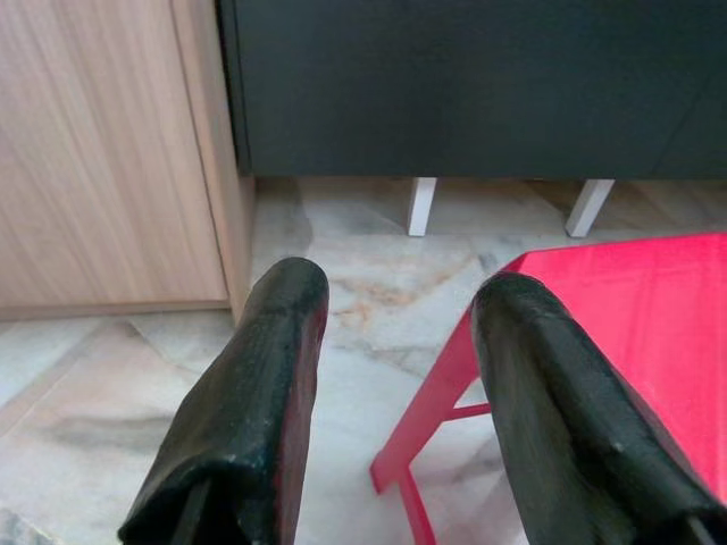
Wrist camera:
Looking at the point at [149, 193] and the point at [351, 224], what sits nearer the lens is the point at [149, 193].
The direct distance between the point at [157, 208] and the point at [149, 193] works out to 2.4 cm.
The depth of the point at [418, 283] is 93.5 cm.
